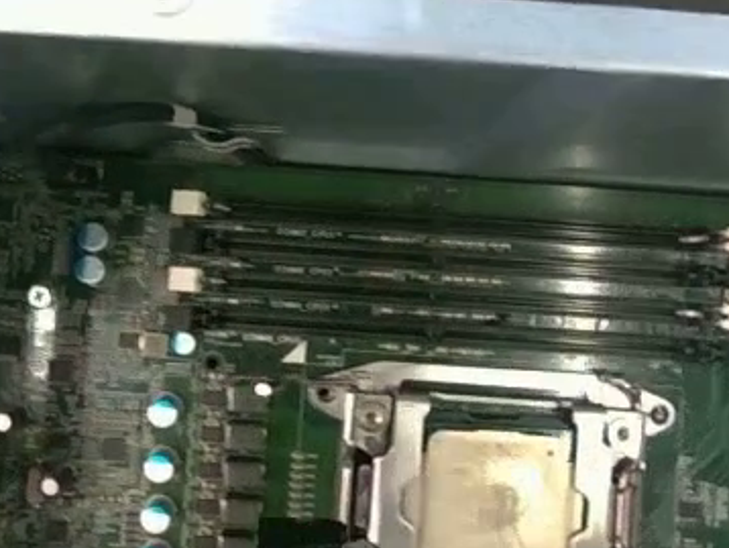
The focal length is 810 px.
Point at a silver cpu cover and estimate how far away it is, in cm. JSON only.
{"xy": [491, 477], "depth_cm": 21.8}
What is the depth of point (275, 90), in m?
0.160
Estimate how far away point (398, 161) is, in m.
0.217
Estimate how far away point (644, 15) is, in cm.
8.0
